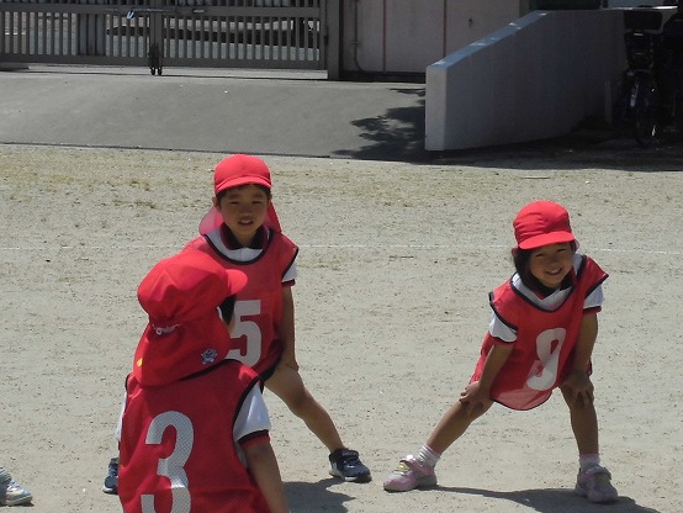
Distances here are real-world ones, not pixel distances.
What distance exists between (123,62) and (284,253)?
17.9 m

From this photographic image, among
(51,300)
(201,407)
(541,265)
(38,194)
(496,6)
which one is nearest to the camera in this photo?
(201,407)

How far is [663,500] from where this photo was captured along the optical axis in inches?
248

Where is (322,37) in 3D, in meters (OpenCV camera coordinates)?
(-0.25, -2.90, 22.99)

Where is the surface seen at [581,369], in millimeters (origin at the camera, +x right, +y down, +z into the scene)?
(875, 411, 6334)

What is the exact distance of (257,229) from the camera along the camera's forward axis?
6.21 meters

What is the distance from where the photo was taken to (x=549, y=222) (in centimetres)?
616

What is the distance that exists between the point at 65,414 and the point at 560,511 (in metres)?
2.33

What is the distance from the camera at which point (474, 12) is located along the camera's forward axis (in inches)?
882

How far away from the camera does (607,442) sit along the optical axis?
7.10 m

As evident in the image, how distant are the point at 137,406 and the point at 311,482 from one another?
215 centimetres

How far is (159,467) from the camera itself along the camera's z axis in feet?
14.4

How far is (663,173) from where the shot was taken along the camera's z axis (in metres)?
16.3

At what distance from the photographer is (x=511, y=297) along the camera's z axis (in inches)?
246

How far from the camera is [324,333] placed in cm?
905

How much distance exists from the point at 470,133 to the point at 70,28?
7.82 meters

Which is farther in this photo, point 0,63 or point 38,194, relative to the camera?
point 0,63

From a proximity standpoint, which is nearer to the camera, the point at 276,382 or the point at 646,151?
the point at 276,382

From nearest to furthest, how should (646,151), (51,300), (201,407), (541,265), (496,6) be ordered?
(201,407) → (541,265) → (51,300) → (646,151) → (496,6)

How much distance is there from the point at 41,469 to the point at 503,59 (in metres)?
12.7

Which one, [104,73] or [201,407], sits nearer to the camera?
[201,407]

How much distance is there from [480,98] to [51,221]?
683 centimetres

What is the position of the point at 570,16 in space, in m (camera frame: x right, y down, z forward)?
(2.65, -2.77, 19.94)
